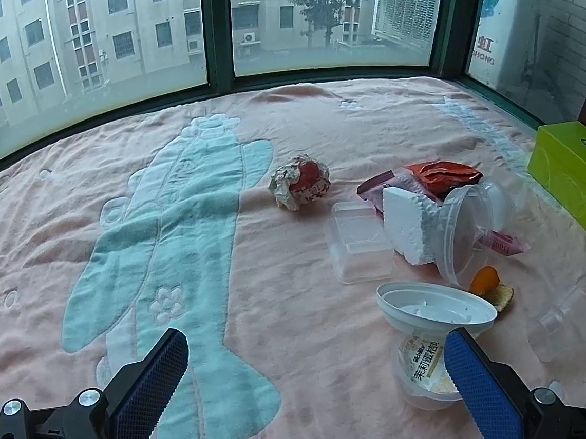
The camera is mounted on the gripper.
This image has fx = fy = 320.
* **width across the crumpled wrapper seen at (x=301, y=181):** 7 centimeters
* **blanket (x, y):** (x=57, y=253)
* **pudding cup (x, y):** (x=421, y=365)
